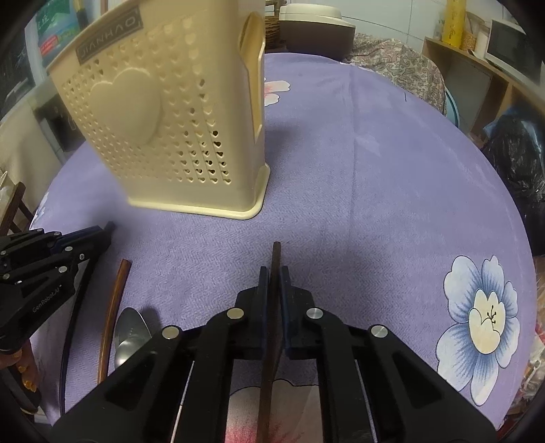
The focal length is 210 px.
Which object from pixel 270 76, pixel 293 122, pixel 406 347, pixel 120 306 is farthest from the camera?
pixel 270 76

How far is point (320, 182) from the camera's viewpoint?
0.562 ft

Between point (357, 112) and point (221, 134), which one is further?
point (357, 112)

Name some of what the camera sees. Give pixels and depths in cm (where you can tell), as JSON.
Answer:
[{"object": "steel spoon", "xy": [131, 330], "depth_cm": 9.2}, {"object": "cream plastic utensil holder", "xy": [170, 125], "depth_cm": 9.1}, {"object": "black bag", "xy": [517, 163]}, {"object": "dark brown chopstick", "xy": [275, 259], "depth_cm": 13.5}]

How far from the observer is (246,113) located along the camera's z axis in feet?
0.304

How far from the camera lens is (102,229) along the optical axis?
138 millimetres

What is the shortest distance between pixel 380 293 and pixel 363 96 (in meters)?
0.300

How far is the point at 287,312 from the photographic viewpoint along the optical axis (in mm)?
81

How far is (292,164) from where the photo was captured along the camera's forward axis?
184 millimetres

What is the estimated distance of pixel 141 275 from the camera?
0.425 feet

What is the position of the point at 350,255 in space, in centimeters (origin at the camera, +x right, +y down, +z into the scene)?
(5.2, 2.4, 13.4)

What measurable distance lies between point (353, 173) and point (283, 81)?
244 millimetres

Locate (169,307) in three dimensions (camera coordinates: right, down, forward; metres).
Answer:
(-0.068, 0.058, 0.117)

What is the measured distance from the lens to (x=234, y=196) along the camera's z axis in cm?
13.8

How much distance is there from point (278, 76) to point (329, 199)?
0.299 metres

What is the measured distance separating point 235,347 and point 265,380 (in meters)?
0.054

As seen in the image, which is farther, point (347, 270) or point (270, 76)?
point (270, 76)

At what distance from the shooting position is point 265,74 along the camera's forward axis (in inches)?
13.11
